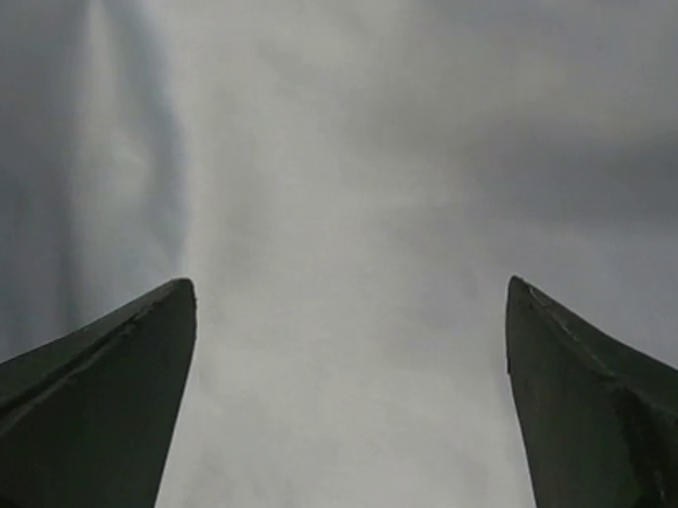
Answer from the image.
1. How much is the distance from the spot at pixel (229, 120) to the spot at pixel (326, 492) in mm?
Roughly 151 mm
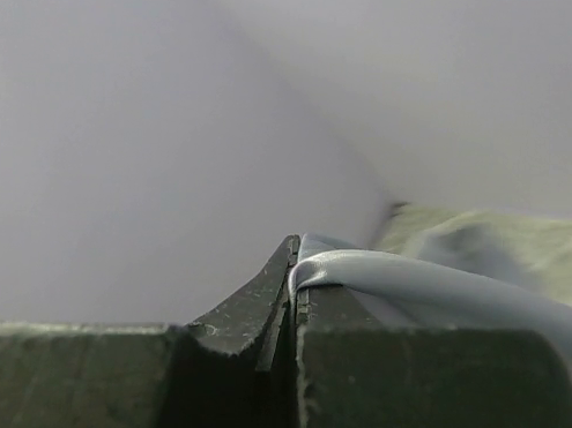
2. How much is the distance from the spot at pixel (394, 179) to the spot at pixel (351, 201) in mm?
Roughly 110 mm
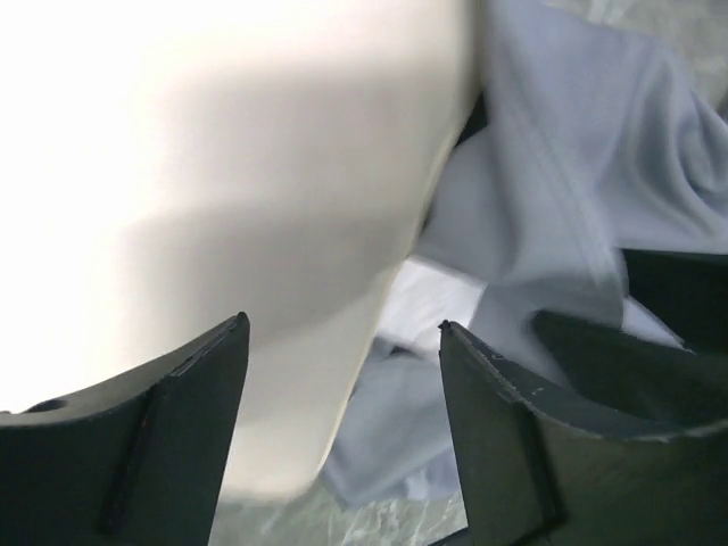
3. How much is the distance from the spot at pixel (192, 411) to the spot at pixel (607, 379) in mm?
Roughly 139 mm
